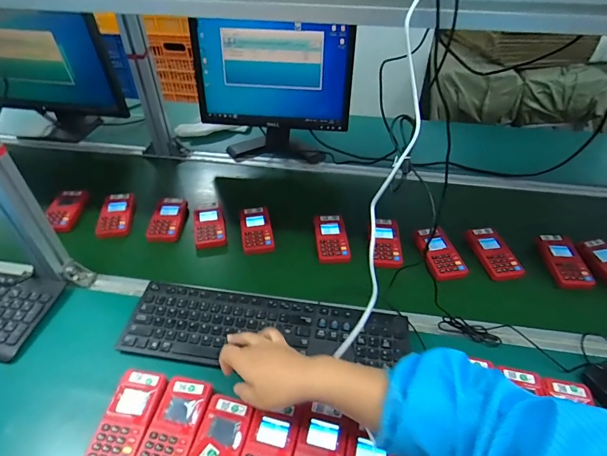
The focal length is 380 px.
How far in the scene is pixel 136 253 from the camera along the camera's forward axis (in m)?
0.924

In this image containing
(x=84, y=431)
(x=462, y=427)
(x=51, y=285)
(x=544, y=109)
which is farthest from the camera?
(x=544, y=109)

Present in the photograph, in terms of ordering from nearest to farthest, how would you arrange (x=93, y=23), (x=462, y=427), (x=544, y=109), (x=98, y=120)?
1. (x=462, y=427)
2. (x=93, y=23)
3. (x=98, y=120)
4. (x=544, y=109)

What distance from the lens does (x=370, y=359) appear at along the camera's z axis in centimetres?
55.1

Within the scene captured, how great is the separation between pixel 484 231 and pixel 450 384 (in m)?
0.450

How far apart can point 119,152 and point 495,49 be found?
127.0 cm

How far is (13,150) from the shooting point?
0.941 meters

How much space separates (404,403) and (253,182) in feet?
2.351

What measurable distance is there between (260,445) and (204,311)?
22.3 cm

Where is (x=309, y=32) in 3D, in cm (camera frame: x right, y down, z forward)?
(1.2, -42.1, 81.8)

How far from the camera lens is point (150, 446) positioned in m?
0.467

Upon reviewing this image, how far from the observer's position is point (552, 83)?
127.8cm

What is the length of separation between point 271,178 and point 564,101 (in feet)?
3.726

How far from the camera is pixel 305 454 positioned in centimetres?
45.8

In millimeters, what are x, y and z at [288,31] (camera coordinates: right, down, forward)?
(-32, -427, 823)

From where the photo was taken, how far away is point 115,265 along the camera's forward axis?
3.032ft

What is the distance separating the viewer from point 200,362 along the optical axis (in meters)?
0.551

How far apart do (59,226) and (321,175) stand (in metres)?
0.576

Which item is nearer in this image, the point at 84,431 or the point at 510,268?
the point at 84,431

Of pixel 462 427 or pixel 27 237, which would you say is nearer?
pixel 462 427

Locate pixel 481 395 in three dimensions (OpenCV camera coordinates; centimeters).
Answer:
(17.3, 16.3, 36.9)

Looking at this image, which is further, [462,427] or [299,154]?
[299,154]

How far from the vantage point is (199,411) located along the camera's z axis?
0.494m
